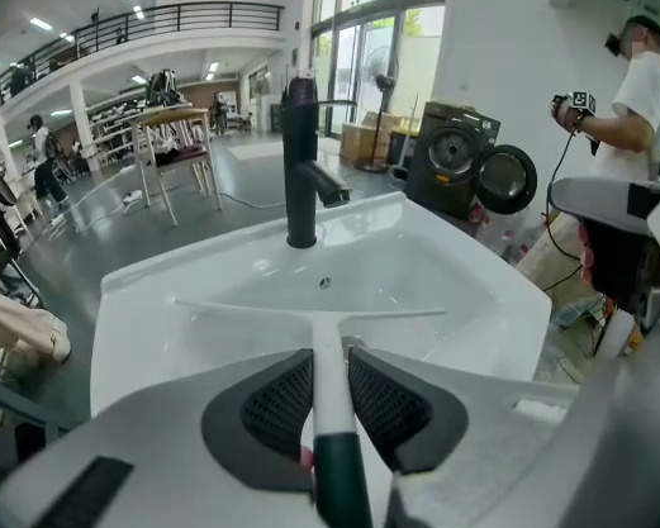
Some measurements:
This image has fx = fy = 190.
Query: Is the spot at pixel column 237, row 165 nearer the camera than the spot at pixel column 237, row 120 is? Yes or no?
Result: yes
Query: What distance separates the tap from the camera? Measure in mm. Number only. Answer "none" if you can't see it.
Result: 191
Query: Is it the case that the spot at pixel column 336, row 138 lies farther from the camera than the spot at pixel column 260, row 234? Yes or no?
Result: yes
